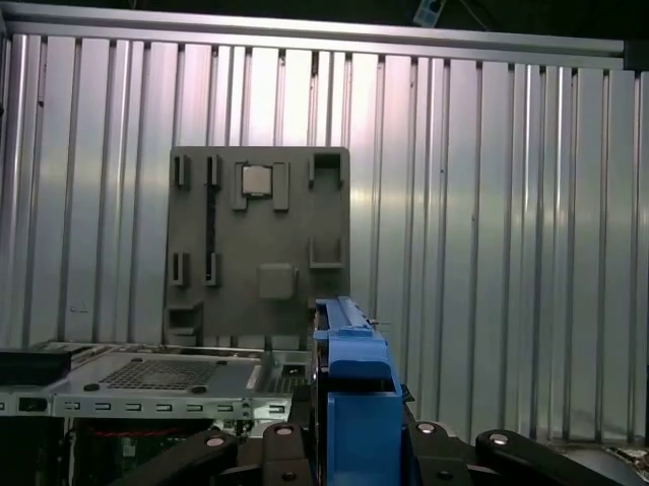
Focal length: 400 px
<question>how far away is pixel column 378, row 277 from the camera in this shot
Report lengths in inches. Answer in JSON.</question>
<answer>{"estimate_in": 18.7}</answer>
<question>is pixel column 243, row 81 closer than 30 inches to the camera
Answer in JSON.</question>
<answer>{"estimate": true}</answer>
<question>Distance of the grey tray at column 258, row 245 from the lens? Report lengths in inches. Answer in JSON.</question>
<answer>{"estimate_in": 18.2}</answer>
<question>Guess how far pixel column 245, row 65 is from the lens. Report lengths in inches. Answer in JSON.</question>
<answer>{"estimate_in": 19.1}</answer>
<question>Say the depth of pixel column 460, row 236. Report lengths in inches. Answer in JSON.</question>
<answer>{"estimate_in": 19.0}</answer>
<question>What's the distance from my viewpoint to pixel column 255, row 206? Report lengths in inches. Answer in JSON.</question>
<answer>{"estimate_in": 18.3}</answer>
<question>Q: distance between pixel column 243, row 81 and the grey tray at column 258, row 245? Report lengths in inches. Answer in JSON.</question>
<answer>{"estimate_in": 7.7}</answer>
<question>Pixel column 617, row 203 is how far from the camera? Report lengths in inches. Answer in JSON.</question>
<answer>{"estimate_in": 19.4}</answer>
